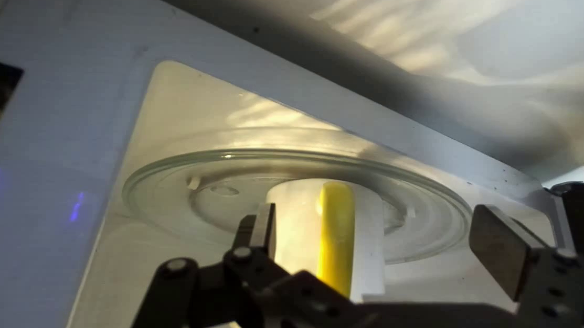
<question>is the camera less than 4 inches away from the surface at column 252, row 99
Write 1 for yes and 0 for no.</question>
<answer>0</answer>
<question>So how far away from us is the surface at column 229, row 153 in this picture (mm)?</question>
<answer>Approximately 198 millimetres.</answer>
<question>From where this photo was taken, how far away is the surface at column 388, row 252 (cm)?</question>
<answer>About 34.5 centimetres from the camera.</answer>
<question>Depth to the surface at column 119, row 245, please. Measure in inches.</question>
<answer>14.3 inches from the camera.</answer>
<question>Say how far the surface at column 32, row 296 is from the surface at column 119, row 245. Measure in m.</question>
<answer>Estimated: 0.285 metres.</answer>
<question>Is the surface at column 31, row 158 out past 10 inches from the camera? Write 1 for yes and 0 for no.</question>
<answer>0</answer>
